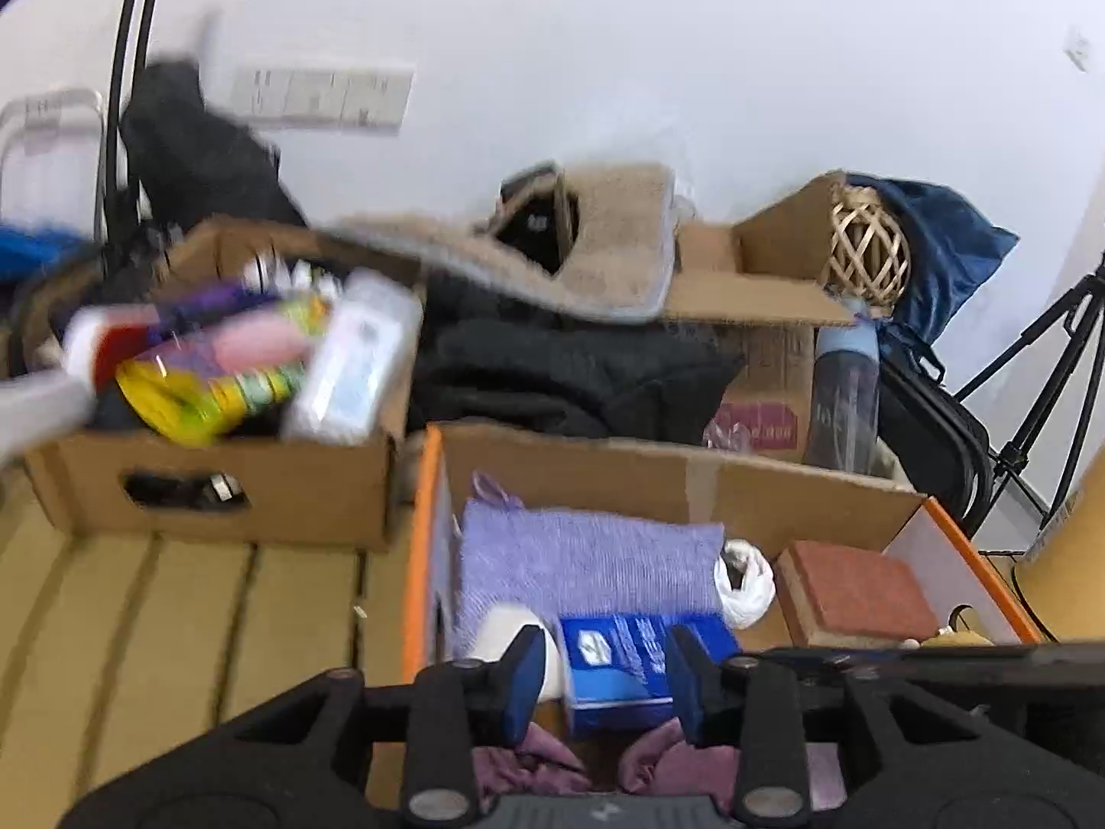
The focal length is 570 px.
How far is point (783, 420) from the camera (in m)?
0.520
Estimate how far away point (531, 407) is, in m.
0.339
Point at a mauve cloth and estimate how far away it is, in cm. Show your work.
Position in the image: (554, 562)
Edge pixels: (459, 577), (715, 587)
Size in pixels = sqrt((715 - 459)^2 + (587 - 577)^2) = 256 px
Real size: about 11.9 cm
Distance = focal length * real size / size in pixels = 570 * 11.9 / 256 = 26.5 cm
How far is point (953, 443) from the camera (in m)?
0.446
